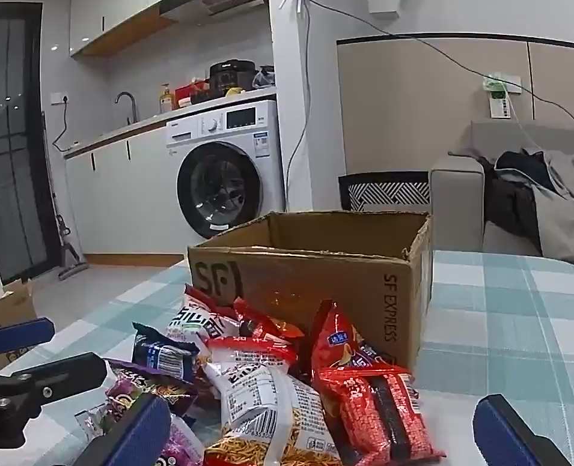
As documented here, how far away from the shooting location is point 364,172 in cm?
202.3

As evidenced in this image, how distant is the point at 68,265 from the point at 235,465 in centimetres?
283.8

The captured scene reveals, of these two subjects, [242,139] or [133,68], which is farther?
[133,68]

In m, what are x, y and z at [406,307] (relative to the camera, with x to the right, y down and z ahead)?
(0.082, 0.050, 0.239)

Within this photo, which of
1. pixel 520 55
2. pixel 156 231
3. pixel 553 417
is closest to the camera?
pixel 553 417

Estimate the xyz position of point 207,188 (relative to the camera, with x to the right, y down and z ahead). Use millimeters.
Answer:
(-411, -234, 1868)

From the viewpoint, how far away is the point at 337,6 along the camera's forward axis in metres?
1.684

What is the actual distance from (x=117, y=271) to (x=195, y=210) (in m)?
0.923

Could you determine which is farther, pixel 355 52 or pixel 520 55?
pixel 355 52

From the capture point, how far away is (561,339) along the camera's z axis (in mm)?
273

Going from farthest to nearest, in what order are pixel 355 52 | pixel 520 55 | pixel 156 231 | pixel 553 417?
pixel 156 231, pixel 355 52, pixel 520 55, pixel 553 417

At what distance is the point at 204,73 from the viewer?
2.124 m

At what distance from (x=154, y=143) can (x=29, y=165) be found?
1128 millimetres

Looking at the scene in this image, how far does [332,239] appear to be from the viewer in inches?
16.19

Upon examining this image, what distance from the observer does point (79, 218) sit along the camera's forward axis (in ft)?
8.095

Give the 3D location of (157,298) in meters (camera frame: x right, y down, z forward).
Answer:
(-0.182, 0.086, 0.489)

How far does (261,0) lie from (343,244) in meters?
1.928

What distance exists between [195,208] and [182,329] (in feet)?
5.286

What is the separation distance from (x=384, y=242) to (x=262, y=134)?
134.3 cm

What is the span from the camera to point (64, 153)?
2.354 m

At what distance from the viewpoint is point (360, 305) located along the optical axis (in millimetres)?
252

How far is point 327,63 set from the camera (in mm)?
1724

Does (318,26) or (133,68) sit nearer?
(318,26)
